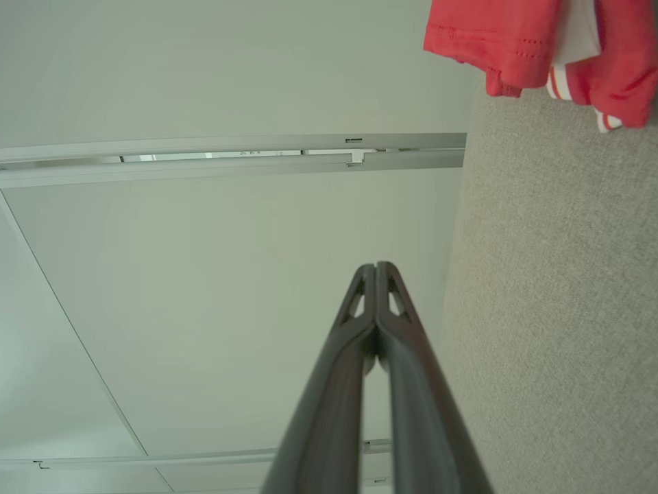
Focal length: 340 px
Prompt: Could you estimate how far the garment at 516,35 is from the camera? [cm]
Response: 13.2 centimeters

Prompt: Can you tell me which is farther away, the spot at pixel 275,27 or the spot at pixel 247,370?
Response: The spot at pixel 247,370

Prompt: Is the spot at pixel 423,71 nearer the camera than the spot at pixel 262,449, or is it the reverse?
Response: The spot at pixel 423,71

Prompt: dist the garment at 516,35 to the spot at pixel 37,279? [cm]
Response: 97.8 centimeters

